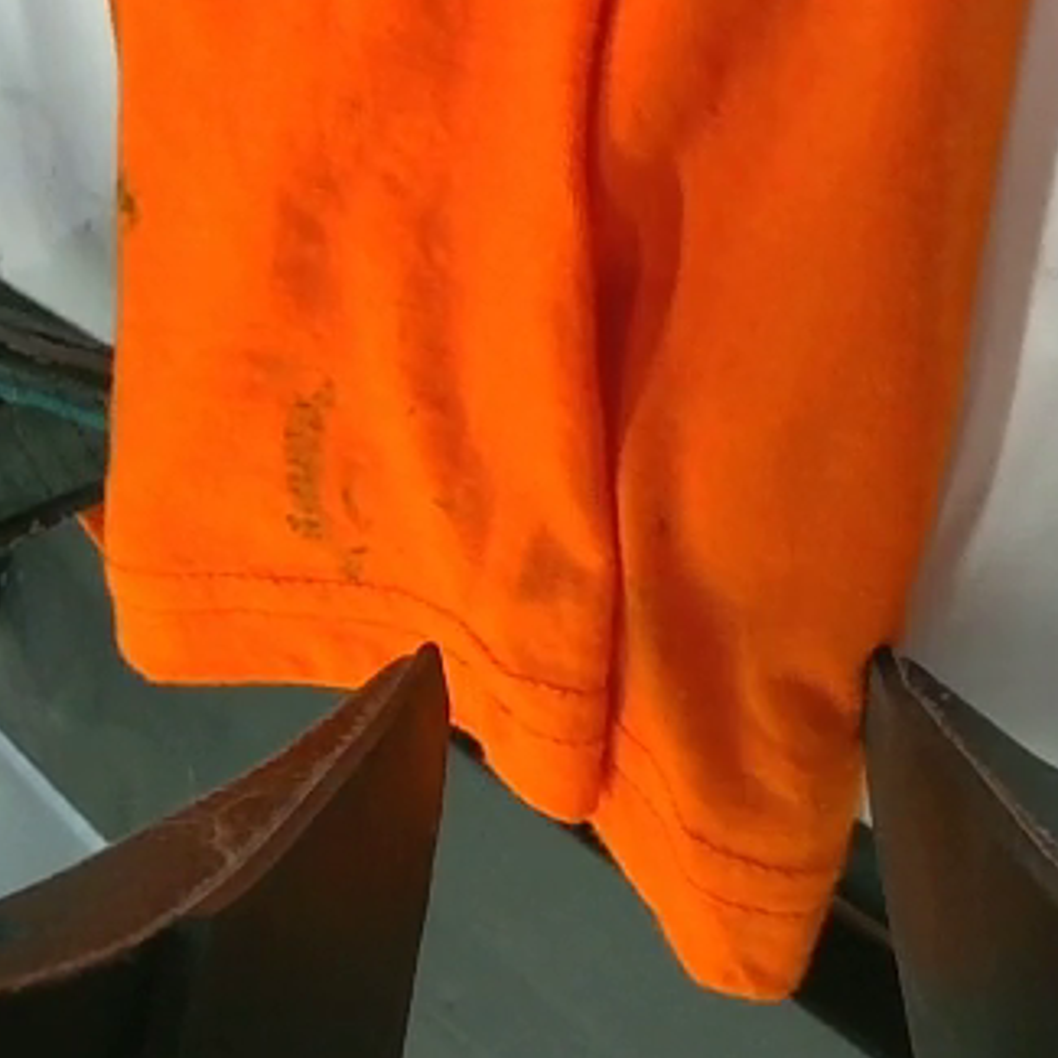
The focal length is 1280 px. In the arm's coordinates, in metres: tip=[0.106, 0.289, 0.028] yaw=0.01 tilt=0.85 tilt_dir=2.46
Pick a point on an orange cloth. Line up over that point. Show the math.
Orange cloth: at (564, 63)
Spot straight below the gripper: (671, 676)
Offset right in the picture ~ -0.012 m
Offset up in the picture ~ 0.068 m
Picture right, in the arm's axes = (cos(yaw), sin(yaw)) = (cos(0.01), sin(0.01)) = (1.000, 0.010)
Picture up, in the arm's axes = (-sin(yaw), cos(yaw)) = (-0.010, 1.000)
Move = offset right * picture right + offset up * picture up = -0.012 * (1.000, 0.010) + 0.068 * (-0.010, 1.000) = (-0.013, 0.068) m
Target = tip + move = (0.106, 0.289) + (-0.013, 0.068) = (0.093, 0.357) m
Distance to move = sqrt((-0.013)**2 + 0.068**2) = 0.069 m
Lined up to begin with (within 0.02 m)? 0.069 >= 0.02, so no
